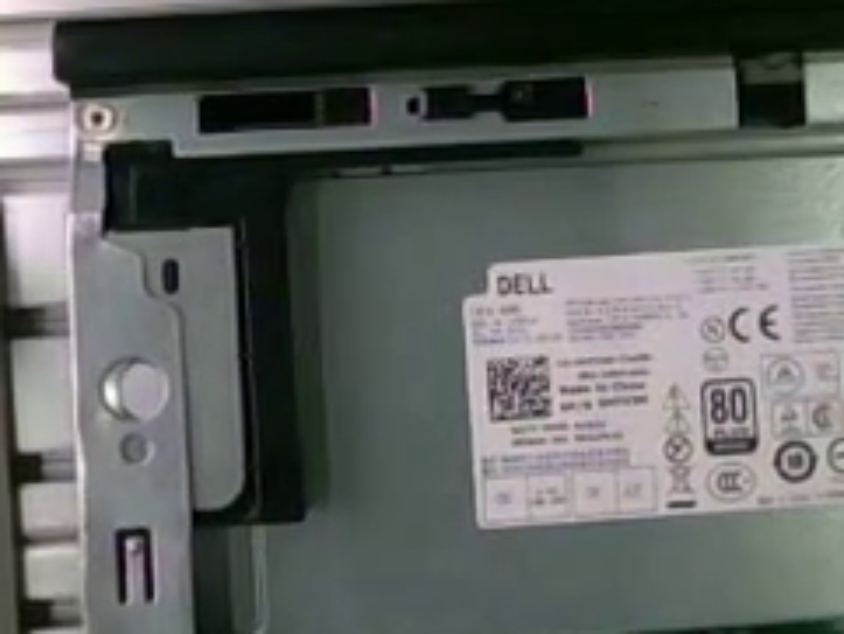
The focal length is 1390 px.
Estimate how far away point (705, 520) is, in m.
0.224
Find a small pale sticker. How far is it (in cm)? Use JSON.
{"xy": [712, 380], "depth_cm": 22.5}
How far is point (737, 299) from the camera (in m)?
0.225
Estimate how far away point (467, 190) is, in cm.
22.4
